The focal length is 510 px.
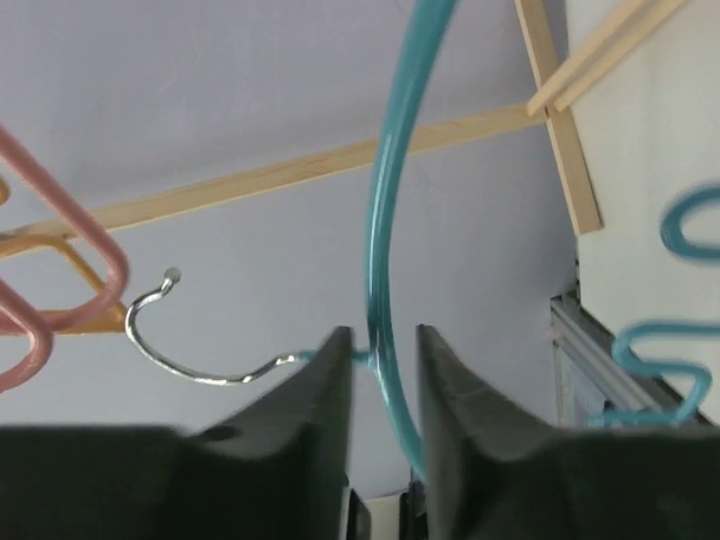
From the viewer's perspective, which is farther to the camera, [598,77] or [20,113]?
[20,113]

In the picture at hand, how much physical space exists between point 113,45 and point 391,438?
600 mm

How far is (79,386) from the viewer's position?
26.13 inches

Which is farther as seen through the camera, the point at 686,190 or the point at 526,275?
the point at 526,275

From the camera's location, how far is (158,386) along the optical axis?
0.677 meters

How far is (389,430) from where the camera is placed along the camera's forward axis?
0.747m

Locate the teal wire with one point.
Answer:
[387, 168]

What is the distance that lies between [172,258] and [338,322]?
0.709 feet

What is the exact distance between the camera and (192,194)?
50.7 cm

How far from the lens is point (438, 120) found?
580mm

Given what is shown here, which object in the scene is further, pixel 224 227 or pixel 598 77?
pixel 224 227

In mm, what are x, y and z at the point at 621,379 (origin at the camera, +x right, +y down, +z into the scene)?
(296, 124, 559)

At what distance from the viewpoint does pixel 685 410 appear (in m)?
0.450

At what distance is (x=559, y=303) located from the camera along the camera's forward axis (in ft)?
2.261

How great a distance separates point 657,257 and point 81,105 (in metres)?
0.568

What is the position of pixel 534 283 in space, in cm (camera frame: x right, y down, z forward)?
(24.1, 1.9, 69.0)

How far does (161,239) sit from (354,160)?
247 millimetres

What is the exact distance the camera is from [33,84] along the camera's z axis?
51.3cm
